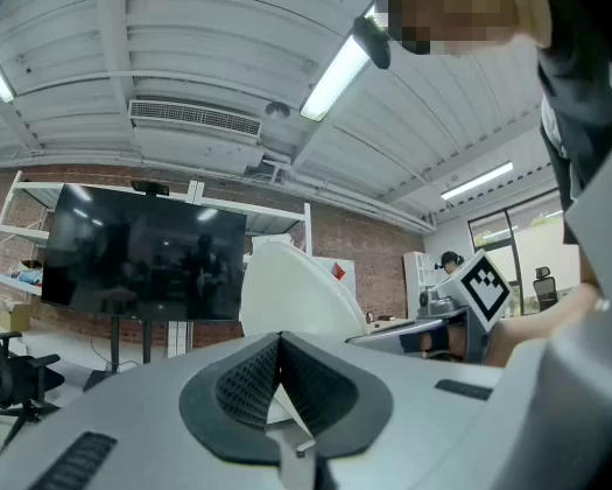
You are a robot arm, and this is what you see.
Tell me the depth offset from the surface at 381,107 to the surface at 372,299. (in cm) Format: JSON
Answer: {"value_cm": 130}
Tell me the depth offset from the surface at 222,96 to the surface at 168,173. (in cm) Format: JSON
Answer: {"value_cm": 37}
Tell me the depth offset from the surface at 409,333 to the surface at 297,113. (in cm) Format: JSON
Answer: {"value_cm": 146}
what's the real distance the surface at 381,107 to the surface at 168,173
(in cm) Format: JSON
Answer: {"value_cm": 251}
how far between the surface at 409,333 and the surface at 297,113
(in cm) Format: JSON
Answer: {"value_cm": 206}
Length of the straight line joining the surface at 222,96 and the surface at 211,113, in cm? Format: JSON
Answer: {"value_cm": 25}
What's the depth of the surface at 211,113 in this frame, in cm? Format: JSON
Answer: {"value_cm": 123}
